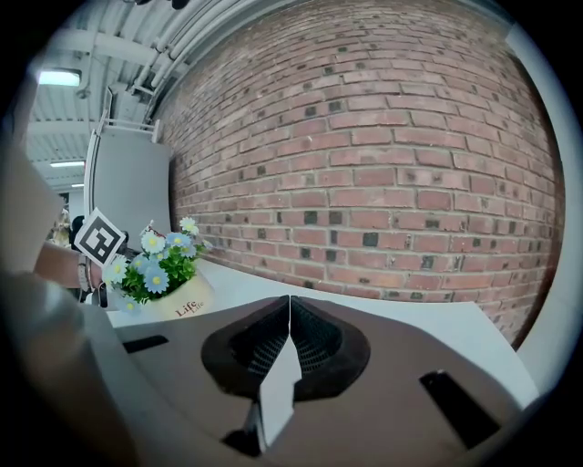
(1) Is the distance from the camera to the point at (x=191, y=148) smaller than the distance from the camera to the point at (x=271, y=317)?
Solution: nope
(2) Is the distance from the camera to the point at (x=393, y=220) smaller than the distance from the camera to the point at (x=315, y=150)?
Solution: yep
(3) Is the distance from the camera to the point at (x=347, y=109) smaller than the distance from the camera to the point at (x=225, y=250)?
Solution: yep
